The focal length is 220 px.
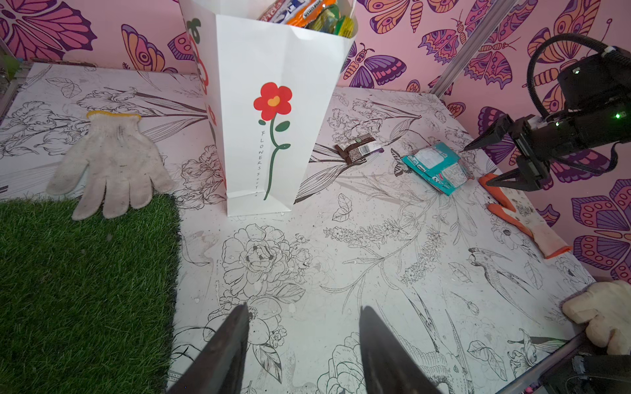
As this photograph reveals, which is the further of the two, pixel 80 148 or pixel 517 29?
pixel 517 29

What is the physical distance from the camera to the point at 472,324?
1.227ft

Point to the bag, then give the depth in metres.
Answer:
[239, 102], 0.213 metres

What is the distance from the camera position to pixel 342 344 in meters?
0.308

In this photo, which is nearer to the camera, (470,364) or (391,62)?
(470,364)

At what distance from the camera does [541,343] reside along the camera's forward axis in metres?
0.388

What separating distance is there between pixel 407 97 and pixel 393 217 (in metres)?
0.504

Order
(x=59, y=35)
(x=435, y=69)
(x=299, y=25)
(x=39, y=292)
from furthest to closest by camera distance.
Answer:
(x=435, y=69) → (x=59, y=35) → (x=39, y=292) → (x=299, y=25)

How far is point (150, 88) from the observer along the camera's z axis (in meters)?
0.474

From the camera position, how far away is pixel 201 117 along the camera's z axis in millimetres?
468

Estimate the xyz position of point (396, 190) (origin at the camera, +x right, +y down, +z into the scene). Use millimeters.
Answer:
(211, -4, 497)

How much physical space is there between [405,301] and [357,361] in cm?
12.3

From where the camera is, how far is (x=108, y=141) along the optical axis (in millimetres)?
369

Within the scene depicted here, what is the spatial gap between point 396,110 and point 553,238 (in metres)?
0.483

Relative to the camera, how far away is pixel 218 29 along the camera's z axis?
0.163 metres

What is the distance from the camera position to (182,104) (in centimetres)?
47.3

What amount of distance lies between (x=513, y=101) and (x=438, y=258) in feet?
1.917

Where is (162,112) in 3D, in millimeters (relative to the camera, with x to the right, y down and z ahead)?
(-283, -150, 447)
